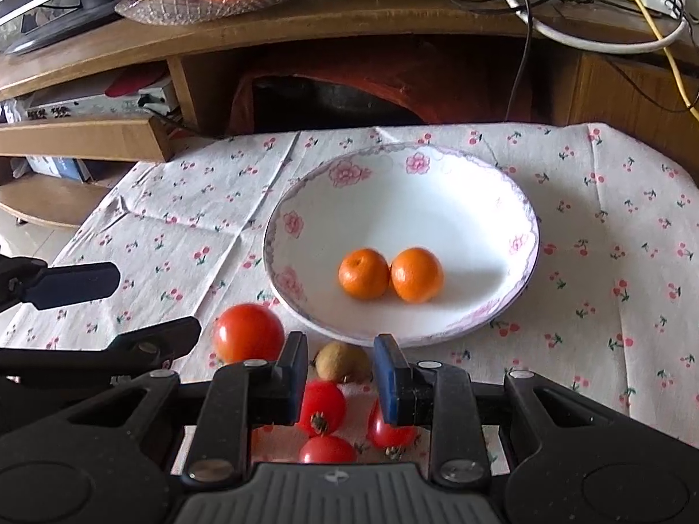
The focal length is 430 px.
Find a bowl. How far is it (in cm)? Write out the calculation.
Pixel: (515, 212)
Endpoints: (264, 244), (539, 244)
Size in the image = 539 − 264 = 275 px
Physical size ≈ 18.1 cm
Distance from the camera = focal length × physical size ÷ size in the image = 430 × 18.1 ÷ 275 = 28.3 cm
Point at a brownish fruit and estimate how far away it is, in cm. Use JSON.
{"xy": [343, 361], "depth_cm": 23.0}
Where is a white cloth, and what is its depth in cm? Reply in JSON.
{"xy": [619, 212], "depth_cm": 29.2}
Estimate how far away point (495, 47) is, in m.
0.48
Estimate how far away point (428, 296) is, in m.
0.25
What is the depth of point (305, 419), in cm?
20.7
